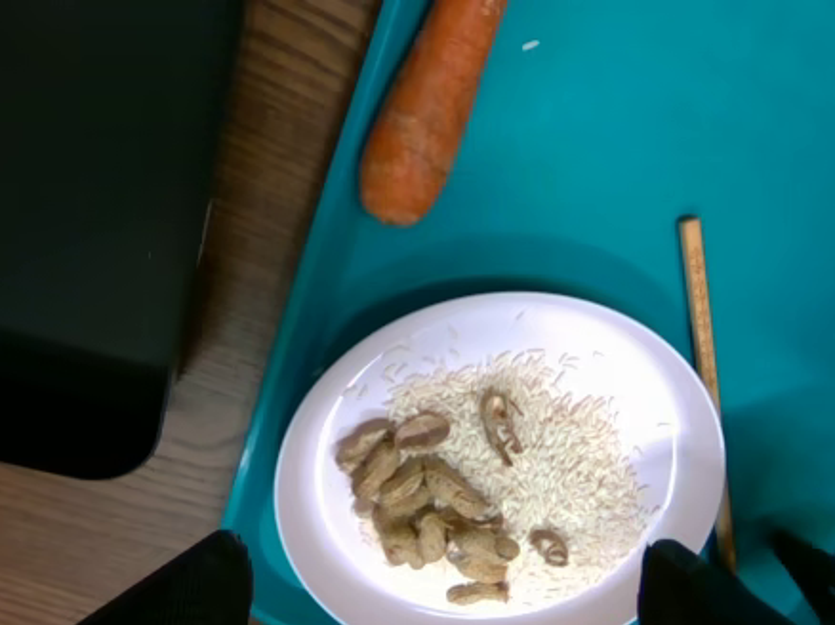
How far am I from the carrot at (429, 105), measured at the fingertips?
Around 0.142 meters to the carrot at (429, 105).
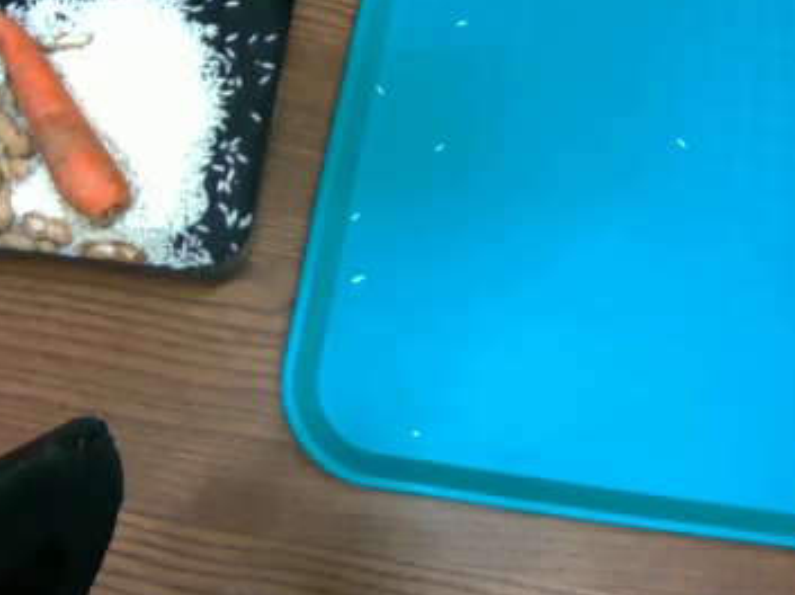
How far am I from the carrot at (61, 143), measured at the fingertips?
Around 0.310 meters to the carrot at (61, 143).
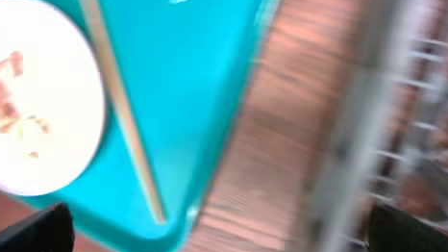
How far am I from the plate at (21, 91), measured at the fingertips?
Around 0.277 meters to the plate at (21, 91).
